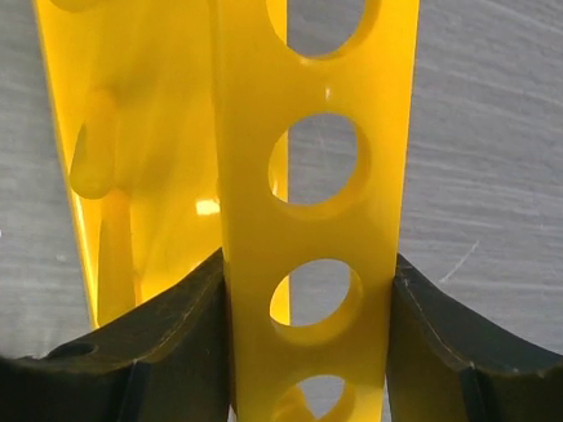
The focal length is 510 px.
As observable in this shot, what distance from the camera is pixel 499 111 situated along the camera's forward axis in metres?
0.22

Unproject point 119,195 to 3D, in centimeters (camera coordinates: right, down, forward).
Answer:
(-5.2, -0.5, 16.6)

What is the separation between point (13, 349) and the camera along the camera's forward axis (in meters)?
0.19

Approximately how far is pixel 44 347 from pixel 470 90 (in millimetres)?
199

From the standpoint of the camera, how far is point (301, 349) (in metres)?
0.12

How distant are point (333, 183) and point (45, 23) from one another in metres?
0.12

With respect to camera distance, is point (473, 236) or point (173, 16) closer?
point (173, 16)

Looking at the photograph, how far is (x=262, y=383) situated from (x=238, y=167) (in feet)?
0.17

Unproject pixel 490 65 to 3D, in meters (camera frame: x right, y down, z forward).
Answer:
(0.089, -0.062, 0.208)

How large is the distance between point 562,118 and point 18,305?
0.24 meters

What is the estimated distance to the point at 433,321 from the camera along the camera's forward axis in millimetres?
88

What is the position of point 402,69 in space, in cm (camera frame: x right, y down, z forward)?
(2.4, -2.8, 9.9)

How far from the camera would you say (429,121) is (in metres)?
0.21

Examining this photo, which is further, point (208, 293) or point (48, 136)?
point (48, 136)

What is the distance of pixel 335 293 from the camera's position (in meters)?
0.23

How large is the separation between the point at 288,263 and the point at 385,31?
0.05 m

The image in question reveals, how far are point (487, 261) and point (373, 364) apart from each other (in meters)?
0.15

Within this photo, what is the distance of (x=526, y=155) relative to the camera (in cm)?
23.4

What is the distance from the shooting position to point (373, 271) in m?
0.12

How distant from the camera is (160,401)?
74mm

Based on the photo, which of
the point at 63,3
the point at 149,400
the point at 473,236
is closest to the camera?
the point at 149,400

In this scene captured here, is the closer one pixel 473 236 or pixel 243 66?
pixel 243 66

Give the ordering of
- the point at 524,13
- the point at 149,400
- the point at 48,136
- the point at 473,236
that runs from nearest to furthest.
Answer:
the point at 149,400, the point at 48,136, the point at 524,13, the point at 473,236
